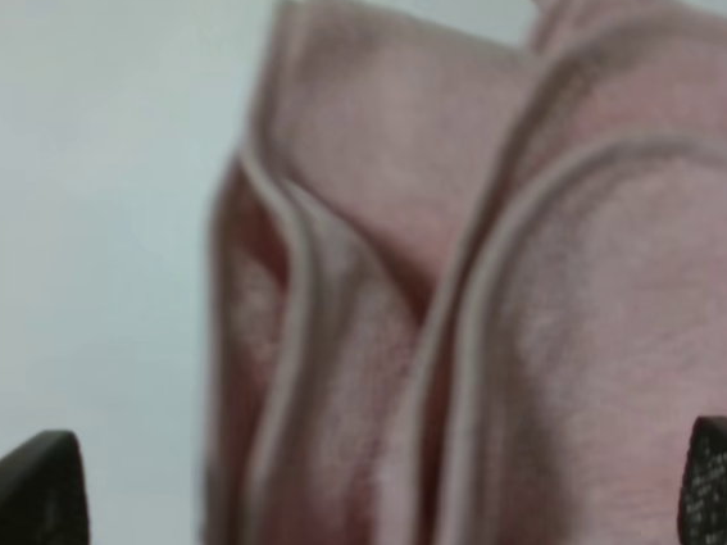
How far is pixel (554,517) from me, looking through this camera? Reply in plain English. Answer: 20.1cm, roughly.
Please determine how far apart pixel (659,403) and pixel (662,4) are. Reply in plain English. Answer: 10.2cm
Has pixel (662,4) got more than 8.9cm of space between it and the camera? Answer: yes
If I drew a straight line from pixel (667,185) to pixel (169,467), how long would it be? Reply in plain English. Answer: Roughly 15.6cm.
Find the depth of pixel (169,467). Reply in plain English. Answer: 22.6cm from the camera.
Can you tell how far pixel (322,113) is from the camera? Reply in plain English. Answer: 22.5cm from the camera.
